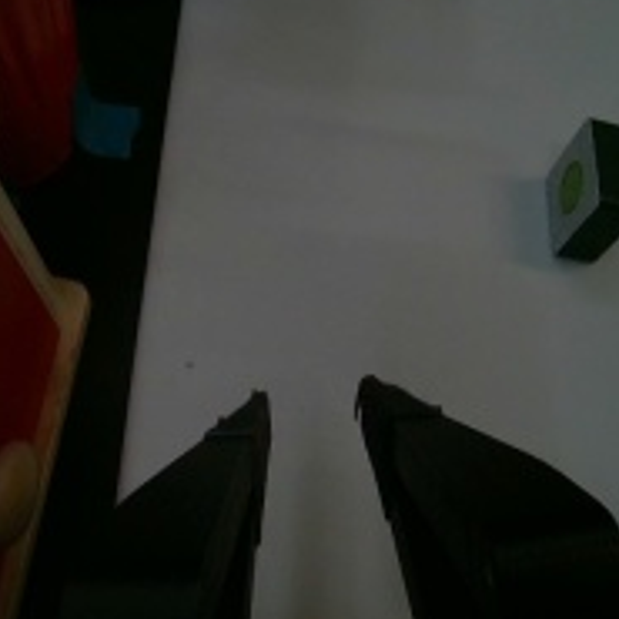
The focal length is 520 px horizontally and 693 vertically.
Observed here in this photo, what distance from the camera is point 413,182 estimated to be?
0.265 metres

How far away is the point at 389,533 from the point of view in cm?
21.0

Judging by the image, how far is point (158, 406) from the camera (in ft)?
0.709

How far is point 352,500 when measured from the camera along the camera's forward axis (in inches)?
8.38

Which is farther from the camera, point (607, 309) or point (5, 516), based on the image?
point (607, 309)

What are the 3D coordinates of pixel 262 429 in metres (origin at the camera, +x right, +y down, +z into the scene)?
(-0.012, 0.023, 0.131)

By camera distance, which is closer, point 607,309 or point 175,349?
point 175,349

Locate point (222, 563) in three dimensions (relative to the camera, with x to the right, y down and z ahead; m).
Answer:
(-0.014, 0.031, 0.084)

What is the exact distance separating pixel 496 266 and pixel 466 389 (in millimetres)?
53

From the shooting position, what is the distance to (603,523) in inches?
2.90

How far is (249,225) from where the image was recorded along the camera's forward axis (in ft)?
0.810

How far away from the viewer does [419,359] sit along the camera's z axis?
0.771 ft

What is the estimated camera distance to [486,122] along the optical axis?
28.2cm

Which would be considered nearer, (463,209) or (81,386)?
(81,386)

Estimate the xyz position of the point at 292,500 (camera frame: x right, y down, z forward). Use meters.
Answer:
(-0.007, 0.059, 0.210)

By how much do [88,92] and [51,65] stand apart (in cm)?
5.4

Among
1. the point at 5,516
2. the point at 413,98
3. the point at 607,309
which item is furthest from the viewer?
the point at 413,98

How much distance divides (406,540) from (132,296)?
6.30 inches

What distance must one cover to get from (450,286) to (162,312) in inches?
5.30

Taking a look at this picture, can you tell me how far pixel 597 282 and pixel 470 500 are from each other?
0.705ft

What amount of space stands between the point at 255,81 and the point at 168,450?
0.494ft

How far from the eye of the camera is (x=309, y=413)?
22.2 centimetres

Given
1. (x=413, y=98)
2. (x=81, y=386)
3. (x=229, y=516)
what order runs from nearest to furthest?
1. (x=229, y=516)
2. (x=81, y=386)
3. (x=413, y=98)
